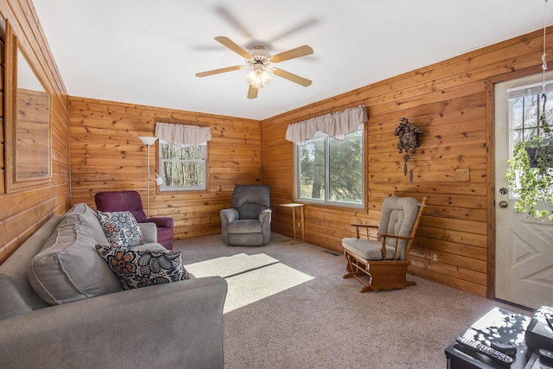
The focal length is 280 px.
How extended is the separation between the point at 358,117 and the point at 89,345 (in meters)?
3.67

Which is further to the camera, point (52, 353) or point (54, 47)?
point (54, 47)

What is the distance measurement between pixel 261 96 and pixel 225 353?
3.50 metres

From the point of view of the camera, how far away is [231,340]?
2012 mm

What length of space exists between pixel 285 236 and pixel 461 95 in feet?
11.9

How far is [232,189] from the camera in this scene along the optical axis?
18.7 ft

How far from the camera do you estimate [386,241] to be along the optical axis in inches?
125

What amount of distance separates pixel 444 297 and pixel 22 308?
3.13 metres

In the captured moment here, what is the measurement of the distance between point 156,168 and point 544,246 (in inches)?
204

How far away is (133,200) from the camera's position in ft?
13.8

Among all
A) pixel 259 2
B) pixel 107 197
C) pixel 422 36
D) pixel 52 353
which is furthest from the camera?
pixel 107 197

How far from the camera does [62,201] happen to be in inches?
134

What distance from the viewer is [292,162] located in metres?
5.20

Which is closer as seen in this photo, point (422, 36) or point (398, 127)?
point (422, 36)

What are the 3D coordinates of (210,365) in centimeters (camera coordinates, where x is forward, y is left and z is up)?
(144, 35, -94)

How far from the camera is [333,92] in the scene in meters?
4.11

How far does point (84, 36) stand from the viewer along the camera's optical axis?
245 cm

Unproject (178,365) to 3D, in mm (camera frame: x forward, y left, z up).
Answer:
(1346, 479, -887)

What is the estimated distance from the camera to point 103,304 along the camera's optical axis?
3.91ft

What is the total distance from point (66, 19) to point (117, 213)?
1.77m

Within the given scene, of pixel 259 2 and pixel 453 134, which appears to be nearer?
pixel 259 2

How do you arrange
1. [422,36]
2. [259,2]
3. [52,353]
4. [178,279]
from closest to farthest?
[52,353] < [178,279] < [259,2] < [422,36]

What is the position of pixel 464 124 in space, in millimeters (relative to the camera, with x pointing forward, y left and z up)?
(2816, -1922, 619)
